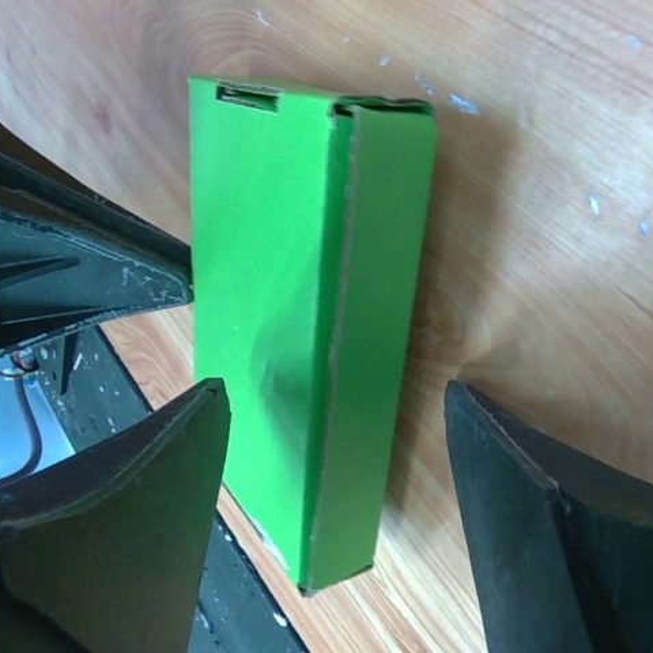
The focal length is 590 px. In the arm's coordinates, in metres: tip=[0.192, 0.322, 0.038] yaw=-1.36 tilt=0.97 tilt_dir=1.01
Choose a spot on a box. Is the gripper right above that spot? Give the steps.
Box: pixel (312, 159)
Where the gripper would land: (320, 393)
Offset right in the picture ≈ 0.011 m
Offset up in the picture ≈ 0.058 m
Picture right, in the arm's axes = (cos(yaw), sin(yaw)) = (cos(-1.36), sin(-1.36)) = (0.209, -0.978)
Picture up, in the arm's axes = (-sin(yaw), cos(yaw)) = (0.978, 0.209)
Move = offset right * picture right + offset up * picture up = 0.011 * (0.209, -0.978) + 0.058 * (0.978, 0.209) = (0.059, 0.001) m
New position = tip + move = (0.192, 0.322) + (0.059, 0.001) = (0.251, 0.323) m
Distance to move = sqrt(0.059^2 + 0.001^2) = 0.059 m
Lined up (within 0.02 m)? 0.059 >= 0.02, so no
